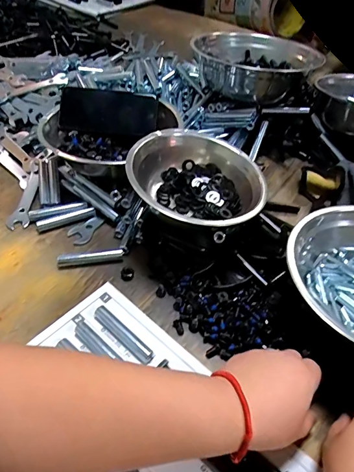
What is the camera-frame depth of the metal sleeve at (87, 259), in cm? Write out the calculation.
Opposite edges: (56, 262), (124, 254)
True span across the view ≈ 9.4 cm
Span in the image = √((124 − 56)² + (262 − 254)²) = 68 px
Focal length ≈ 380 px
Depth = focal length × true span / span in the image = 380 × 9.4 / 68 = 52.5 cm
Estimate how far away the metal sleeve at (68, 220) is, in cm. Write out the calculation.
Opposite edges: (36, 228), (95, 210)
True span across the view ≈ 9.3 cm
Span in the image = √((95 − 36)² + (228 − 210)²) = 62 px
Depth = focal length × true span / span in the image = 380 × 9.3 / 62 = 57.0 cm
